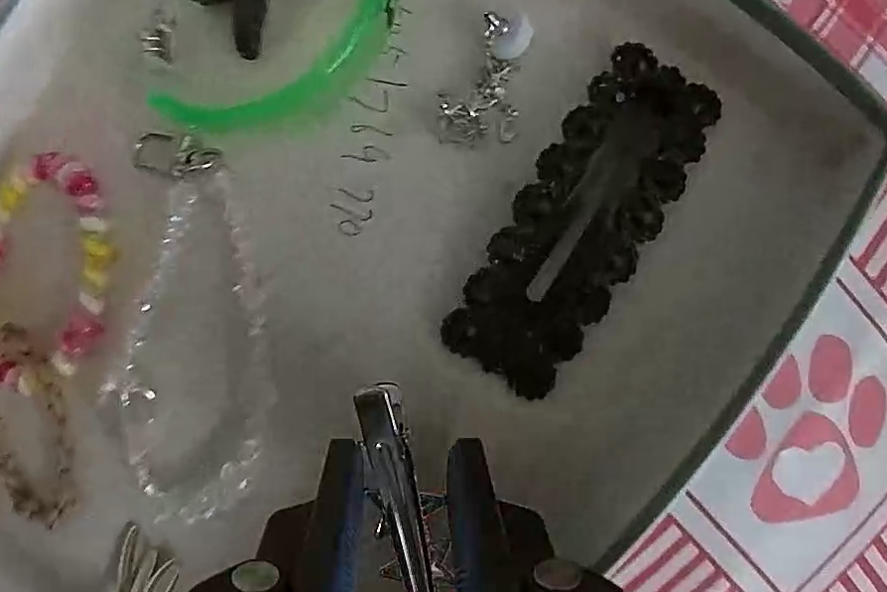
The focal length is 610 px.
Give me the signed offset of the black beaded hair clip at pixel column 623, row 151 from the camera along each of the axes x right, y down, z forward, in cm. [4.8, -3.3, 12.3]
